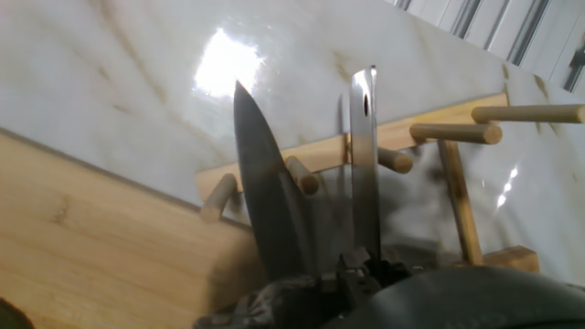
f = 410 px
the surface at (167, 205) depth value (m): 0.262
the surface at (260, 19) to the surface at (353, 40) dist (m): 0.063
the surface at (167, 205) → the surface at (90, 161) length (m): 0.061
